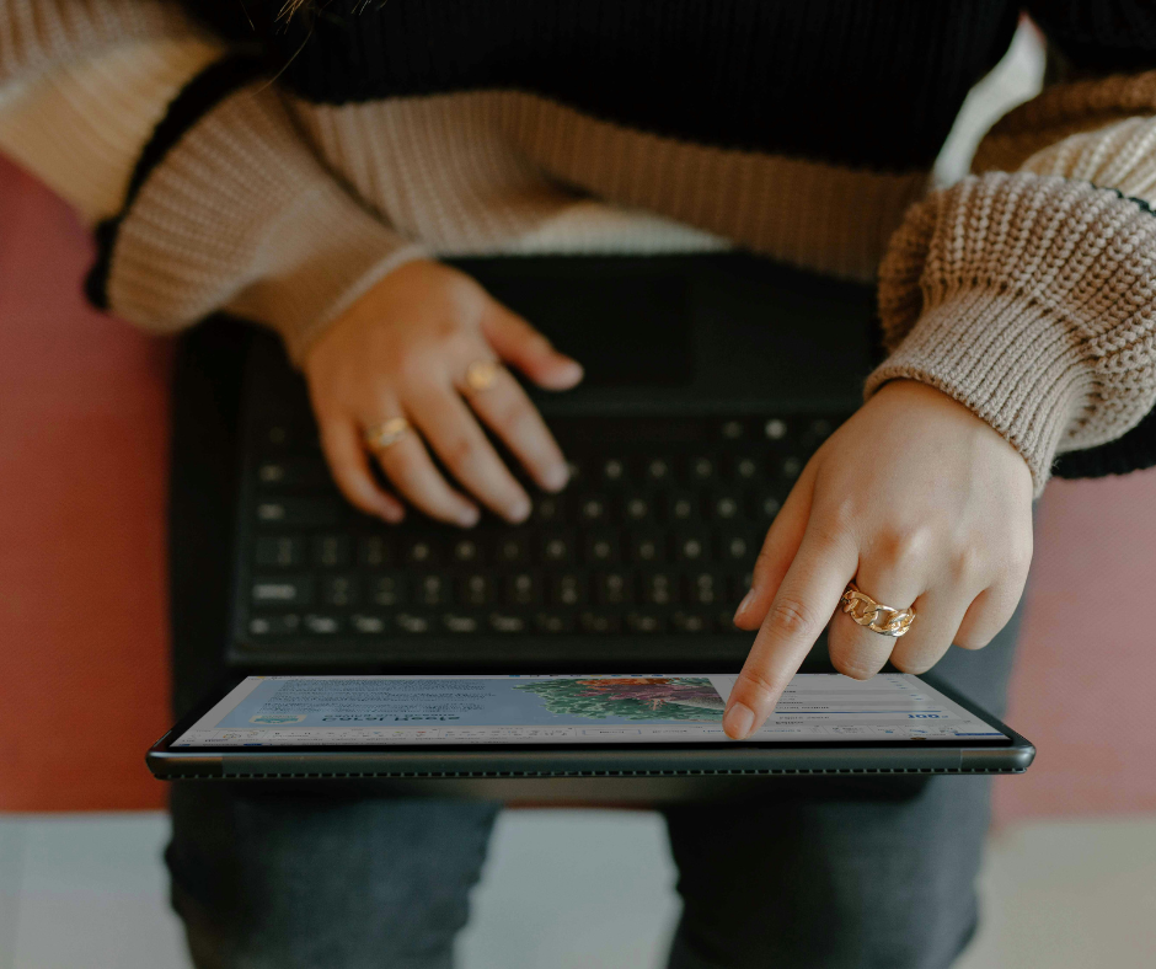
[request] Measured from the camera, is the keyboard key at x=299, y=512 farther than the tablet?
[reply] Yes.
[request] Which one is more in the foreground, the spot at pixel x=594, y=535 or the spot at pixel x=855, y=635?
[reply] spot at pixel x=855, y=635
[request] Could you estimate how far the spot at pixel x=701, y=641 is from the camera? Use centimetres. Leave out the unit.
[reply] 37
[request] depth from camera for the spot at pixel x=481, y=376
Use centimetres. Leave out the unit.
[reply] 39
